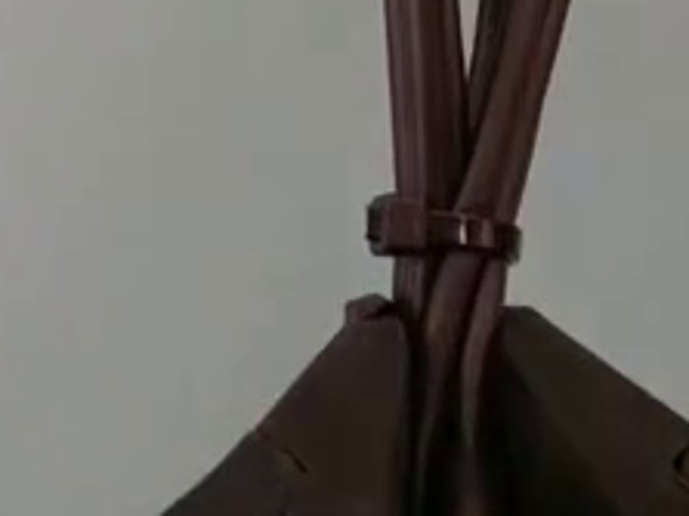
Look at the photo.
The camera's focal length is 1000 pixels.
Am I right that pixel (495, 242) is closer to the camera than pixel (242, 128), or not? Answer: yep
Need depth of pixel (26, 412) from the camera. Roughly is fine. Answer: 30 centimeters
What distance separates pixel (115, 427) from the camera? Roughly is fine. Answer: 30 centimeters
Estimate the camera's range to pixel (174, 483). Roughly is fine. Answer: 29 centimeters
